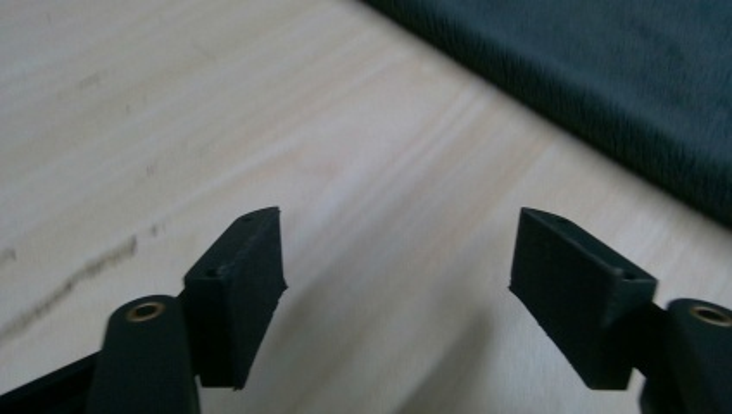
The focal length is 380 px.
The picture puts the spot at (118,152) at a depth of 14 cm.
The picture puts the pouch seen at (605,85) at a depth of 15 cm.
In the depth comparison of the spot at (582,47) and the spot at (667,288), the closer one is the spot at (667,288).
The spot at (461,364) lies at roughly 11 cm from the camera.
